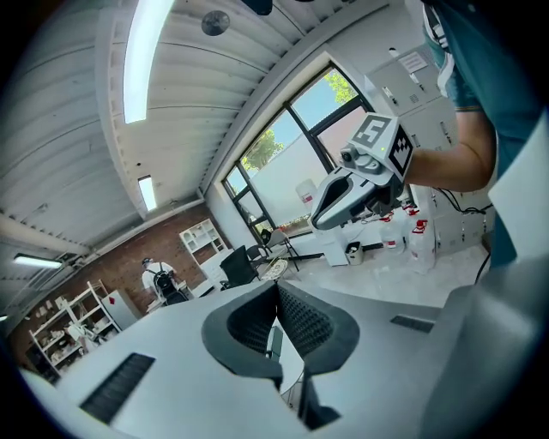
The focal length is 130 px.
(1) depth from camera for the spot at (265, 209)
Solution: ~385.3 cm
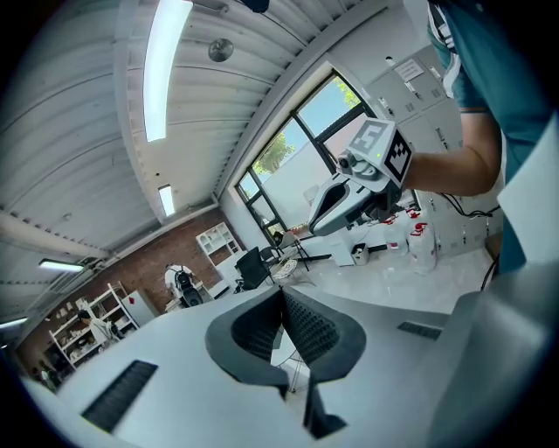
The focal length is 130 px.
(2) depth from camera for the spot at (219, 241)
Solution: ~490.0 cm
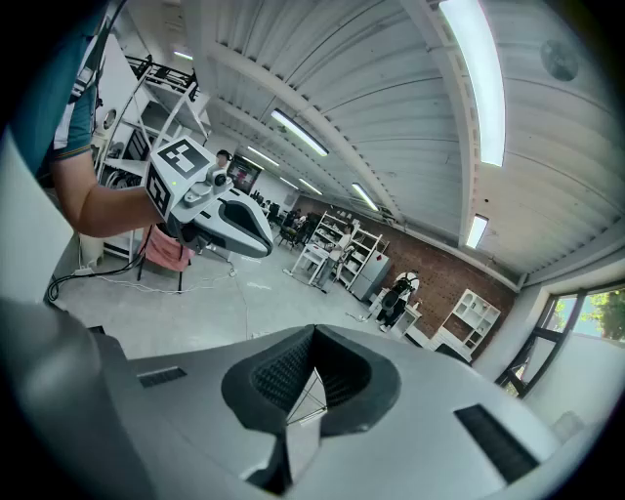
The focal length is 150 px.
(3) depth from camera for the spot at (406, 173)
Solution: ~266.3 cm
